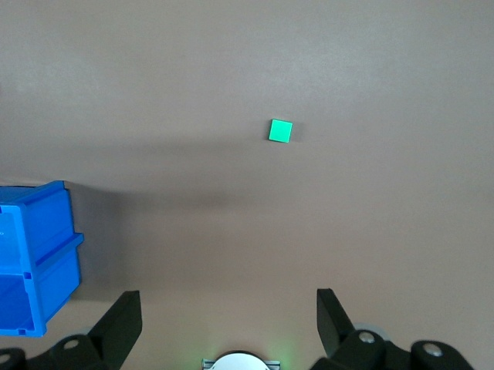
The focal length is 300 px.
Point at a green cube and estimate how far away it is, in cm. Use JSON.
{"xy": [281, 131], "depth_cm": 52.2}
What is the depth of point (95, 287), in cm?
66.9
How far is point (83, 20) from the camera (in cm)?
51.8
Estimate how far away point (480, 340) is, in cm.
64.8
